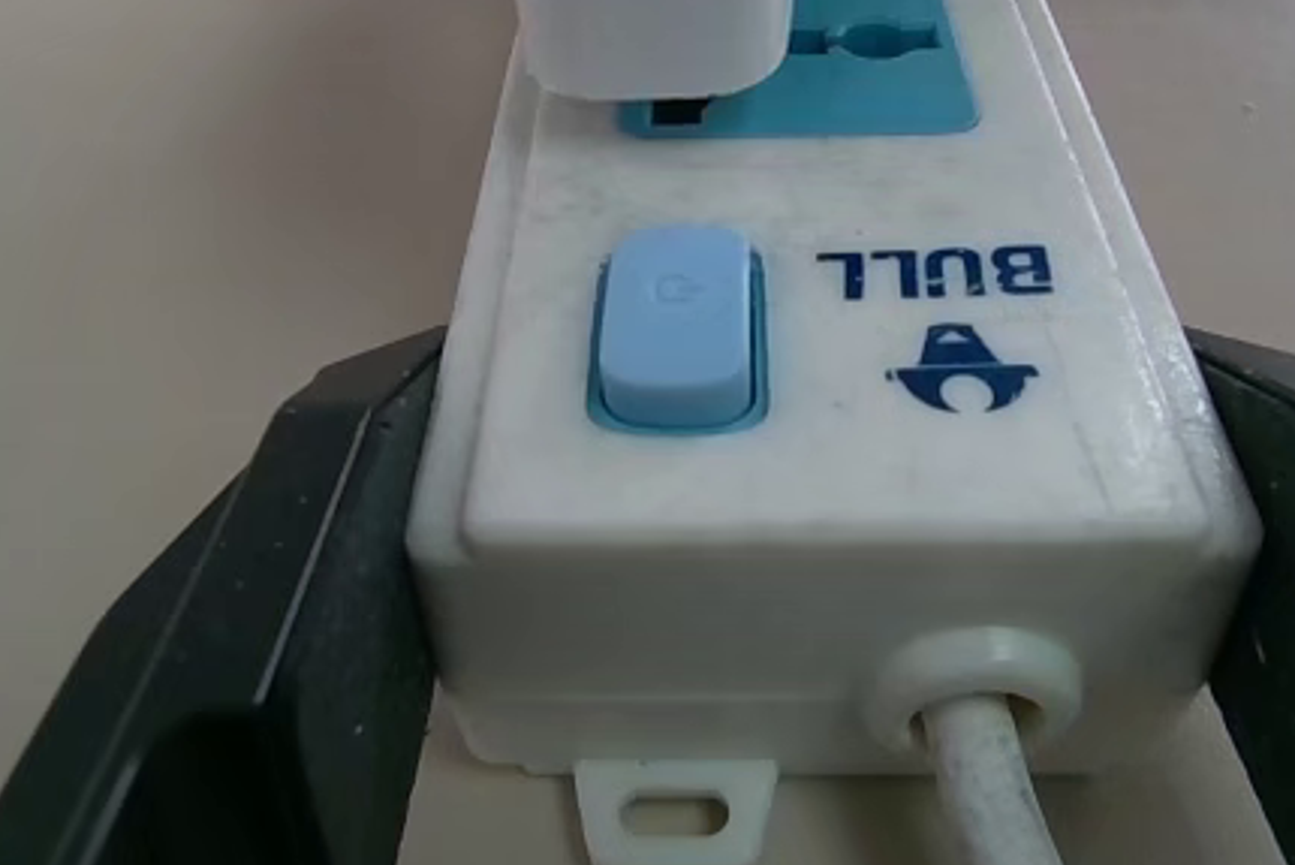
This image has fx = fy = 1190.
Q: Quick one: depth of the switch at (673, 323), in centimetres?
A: ~8.7 centimetres
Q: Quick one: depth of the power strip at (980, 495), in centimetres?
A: ~7.8 centimetres
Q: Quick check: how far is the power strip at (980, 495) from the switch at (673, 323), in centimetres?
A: ~2.5 centimetres
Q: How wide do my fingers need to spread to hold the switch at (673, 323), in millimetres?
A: ~12 millimetres
